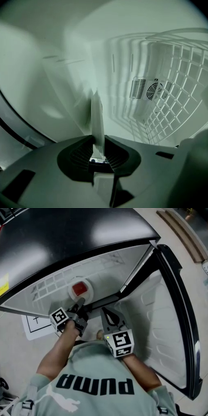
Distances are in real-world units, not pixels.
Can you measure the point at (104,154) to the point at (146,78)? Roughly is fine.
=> ~26cm
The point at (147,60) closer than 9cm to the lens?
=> Nope.
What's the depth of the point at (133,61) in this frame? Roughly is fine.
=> The point at (133,61) sits about 16cm away.
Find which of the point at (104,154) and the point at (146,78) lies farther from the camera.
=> It would be the point at (146,78).
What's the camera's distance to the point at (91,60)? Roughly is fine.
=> Estimated at 16cm.
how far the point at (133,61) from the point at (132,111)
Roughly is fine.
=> Close to 23cm.
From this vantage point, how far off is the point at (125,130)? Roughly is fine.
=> 29cm.
